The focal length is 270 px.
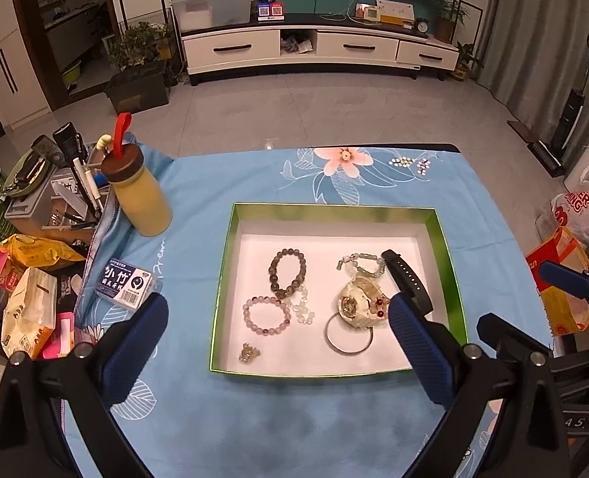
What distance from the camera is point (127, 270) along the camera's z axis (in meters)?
0.32

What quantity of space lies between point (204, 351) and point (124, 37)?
1.91 metres

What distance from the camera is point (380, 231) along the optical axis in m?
0.38

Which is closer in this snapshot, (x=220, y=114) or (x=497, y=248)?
(x=497, y=248)

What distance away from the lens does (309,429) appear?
0.26 meters

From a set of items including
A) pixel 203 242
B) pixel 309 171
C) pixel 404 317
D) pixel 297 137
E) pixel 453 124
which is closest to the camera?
pixel 404 317

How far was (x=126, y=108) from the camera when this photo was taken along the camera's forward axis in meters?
1.31

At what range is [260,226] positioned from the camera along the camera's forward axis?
37.2 centimetres

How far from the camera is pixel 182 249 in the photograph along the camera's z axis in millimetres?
375

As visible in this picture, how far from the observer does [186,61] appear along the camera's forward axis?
1.33 meters

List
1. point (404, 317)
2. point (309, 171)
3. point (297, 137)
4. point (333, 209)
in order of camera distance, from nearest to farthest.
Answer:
1. point (404, 317)
2. point (333, 209)
3. point (309, 171)
4. point (297, 137)

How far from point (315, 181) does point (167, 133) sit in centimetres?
114.6

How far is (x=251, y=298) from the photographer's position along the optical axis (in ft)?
1.12

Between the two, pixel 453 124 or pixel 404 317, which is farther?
pixel 453 124

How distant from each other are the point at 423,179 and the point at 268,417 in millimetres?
472

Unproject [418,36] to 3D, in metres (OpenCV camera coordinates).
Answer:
(0.928, -1.411, 1.370)

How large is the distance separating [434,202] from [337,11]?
6.040ft

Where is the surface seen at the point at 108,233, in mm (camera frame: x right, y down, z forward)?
(-261, -2, 316)

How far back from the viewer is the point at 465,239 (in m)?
0.40

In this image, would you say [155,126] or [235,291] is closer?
[235,291]

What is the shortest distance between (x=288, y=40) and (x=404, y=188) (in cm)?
153.5

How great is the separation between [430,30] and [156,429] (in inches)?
104.81

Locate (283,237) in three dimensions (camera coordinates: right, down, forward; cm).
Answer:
(-1.5, -0.2, 38.9)
